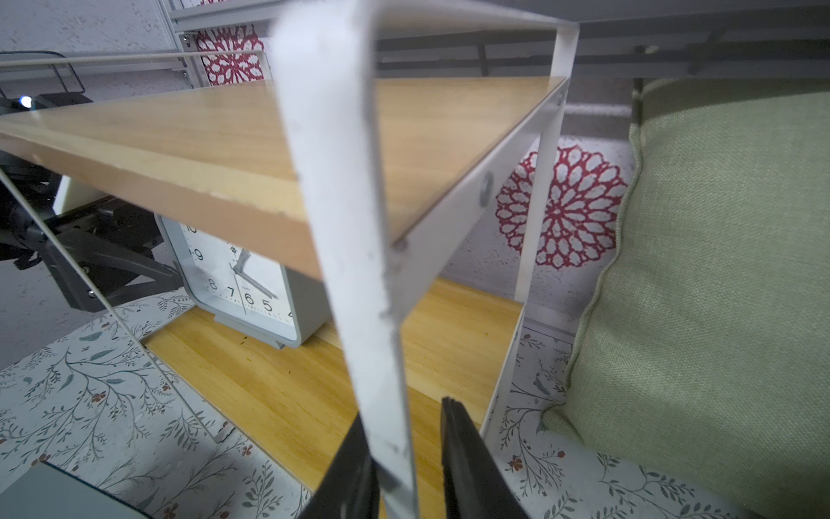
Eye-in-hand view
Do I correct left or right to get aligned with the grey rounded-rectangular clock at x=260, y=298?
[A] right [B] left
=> [B]
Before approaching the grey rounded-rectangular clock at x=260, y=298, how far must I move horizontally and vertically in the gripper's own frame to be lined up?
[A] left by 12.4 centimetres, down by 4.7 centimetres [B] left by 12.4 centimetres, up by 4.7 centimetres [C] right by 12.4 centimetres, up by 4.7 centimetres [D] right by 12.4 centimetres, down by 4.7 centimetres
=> [A]
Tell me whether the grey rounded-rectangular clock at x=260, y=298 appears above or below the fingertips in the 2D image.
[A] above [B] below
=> [A]
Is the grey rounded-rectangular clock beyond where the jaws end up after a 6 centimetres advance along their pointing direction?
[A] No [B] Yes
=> [B]
